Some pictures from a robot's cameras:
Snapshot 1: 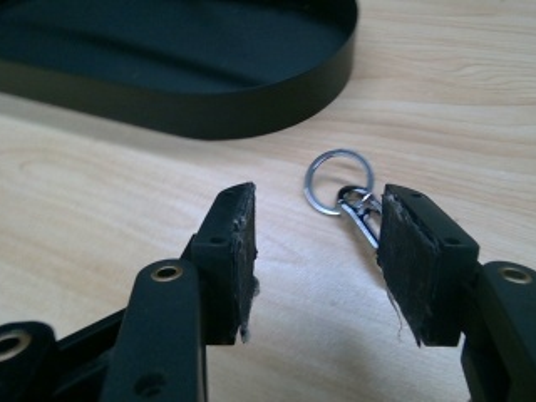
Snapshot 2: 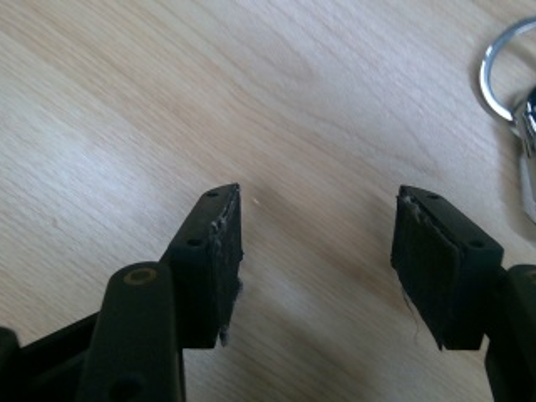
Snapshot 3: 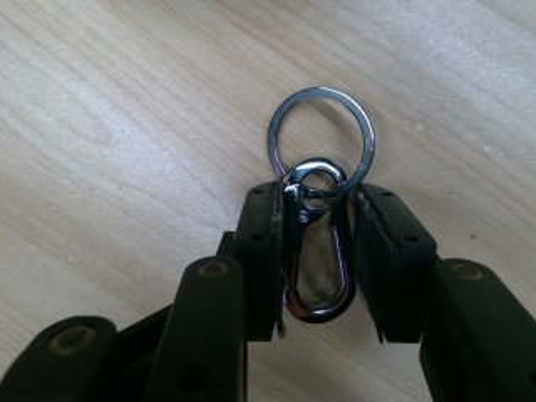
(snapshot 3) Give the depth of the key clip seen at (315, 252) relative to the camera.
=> 98 millimeters, roughly.
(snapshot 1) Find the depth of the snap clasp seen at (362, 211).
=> It's about 148 millimeters away.
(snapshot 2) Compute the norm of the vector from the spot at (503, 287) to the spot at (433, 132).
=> Estimated: 59 millimeters.
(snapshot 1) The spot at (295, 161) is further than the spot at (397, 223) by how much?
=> Around 86 millimeters deeper.
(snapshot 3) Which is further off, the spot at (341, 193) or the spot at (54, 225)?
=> The spot at (54, 225).
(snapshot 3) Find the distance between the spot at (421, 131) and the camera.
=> Close to 100 millimeters.
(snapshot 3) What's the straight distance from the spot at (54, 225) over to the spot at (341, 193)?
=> 90 millimeters
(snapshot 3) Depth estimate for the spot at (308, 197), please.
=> 92 millimeters or so.
